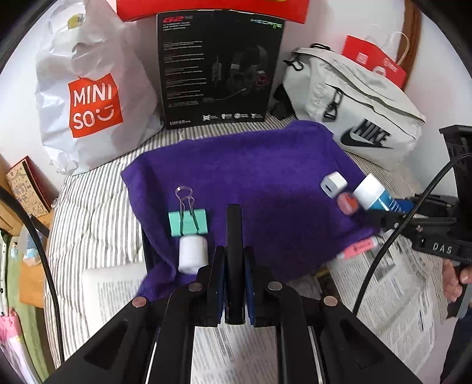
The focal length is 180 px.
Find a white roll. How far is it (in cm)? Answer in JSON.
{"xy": [192, 255], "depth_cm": 16.0}
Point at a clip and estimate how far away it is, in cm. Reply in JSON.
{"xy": [187, 221], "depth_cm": 19.4}
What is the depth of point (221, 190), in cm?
23.9
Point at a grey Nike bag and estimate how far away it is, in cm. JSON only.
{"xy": [357, 118], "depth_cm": 26.4}
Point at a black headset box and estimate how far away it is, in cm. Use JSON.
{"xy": [218, 68], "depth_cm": 24.2}
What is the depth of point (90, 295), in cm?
14.2
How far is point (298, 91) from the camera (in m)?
0.31
